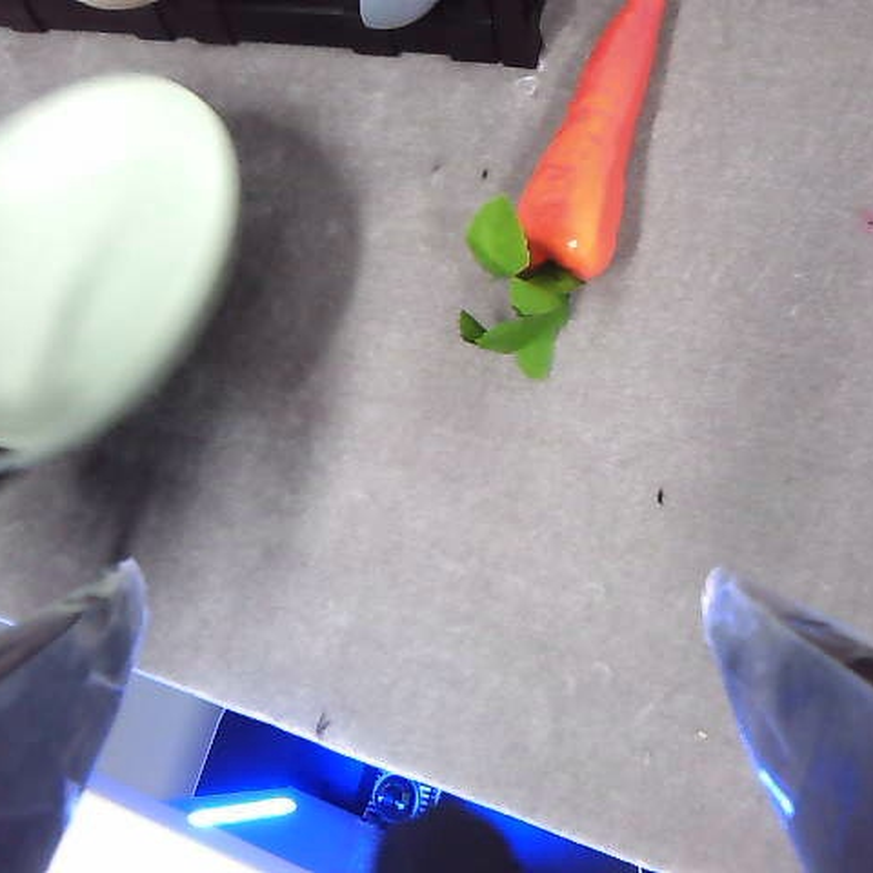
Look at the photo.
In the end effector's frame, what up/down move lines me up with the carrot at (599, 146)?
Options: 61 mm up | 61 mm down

61 mm up

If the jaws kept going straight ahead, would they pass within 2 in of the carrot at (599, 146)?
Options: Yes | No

No

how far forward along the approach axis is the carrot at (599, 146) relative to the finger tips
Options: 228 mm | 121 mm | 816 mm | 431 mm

228 mm

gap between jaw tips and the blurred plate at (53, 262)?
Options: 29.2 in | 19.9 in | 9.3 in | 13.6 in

13.6 in

